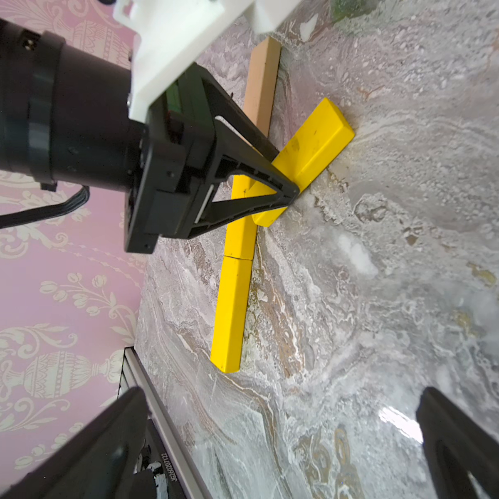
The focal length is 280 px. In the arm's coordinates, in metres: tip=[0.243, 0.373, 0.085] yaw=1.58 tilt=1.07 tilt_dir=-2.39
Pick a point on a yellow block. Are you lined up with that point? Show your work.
Yellow block: pixel (235, 272)
Going straight down, the gripper lands at: (395, 378)
Offset right in the image ≈ -0.128 m
Offset up in the image ≈ 0.062 m
Image right, in the arm's axes = (cos(yaw), sin(yaw)) = (cos(1.58), sin(1.58)) = (-0.009, 1.000)
Image up, in the arm's axes = (-sin(yaw), cos(yaw)) = (-1.000, -0.009)
Move = offset right × image right + offset up × image up = -0.128 × (-0.009, 1.000) + 0.062 × (-1.000, -0.009) = (-0.061, -0.129) m
New position = tip + move = (0.243, 0.373) + (-0.061, -0.129) = (0.182, 0.244) m
Distance to move = √((-0.061)² + (-0.129)²) = 0.143 m
Lined up (within 0.02 m)? 0.143 ≥ 0.02, so no
